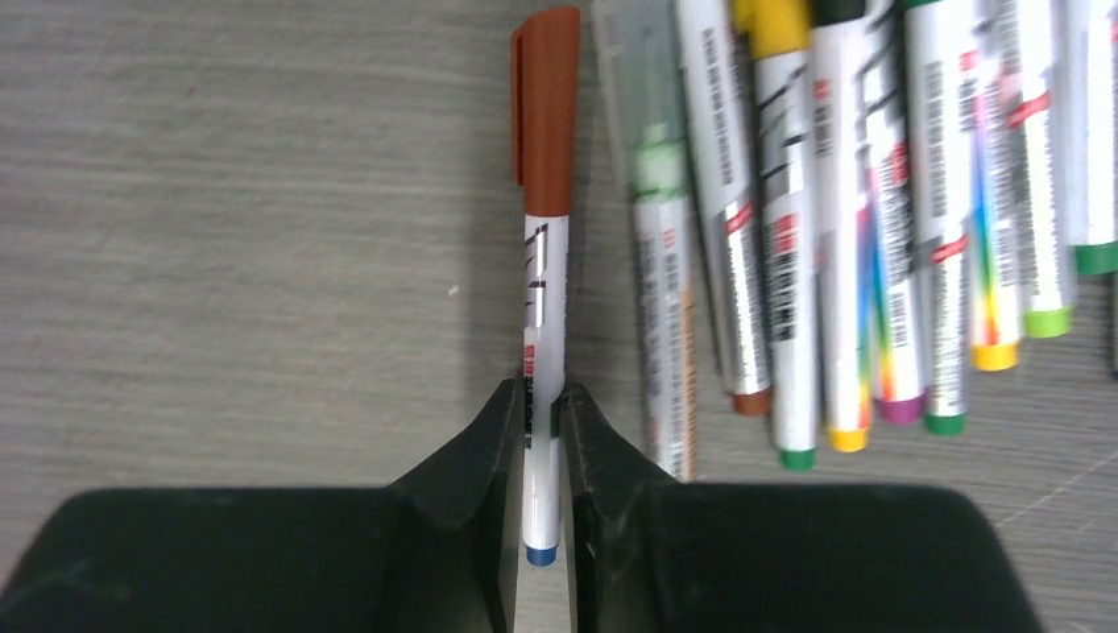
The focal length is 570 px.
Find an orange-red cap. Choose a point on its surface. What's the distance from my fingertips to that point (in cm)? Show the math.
Where the fingertips would meet: pixel (540, 393), depth ≈ 14.9 cm
Orange-red cap: pixel (545, 38), depth ≈ 11.5 cm
Forward = object depth − fingertip depth = 11.5 − 14.9 = -3.4 cm
Right of the fingertips ≈ 0.2 cm
Down from the fingertips ≈ -7.6 cm
Total distance = √(forward² + right² + down²) = √((-3.4)² + 0.2² + (-7.6)²) = 8.3 cm
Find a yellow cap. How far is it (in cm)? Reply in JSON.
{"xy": [996, 356], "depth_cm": 13.1}
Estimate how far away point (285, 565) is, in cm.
3.2
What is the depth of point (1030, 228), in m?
0.120
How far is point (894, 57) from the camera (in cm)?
10.9
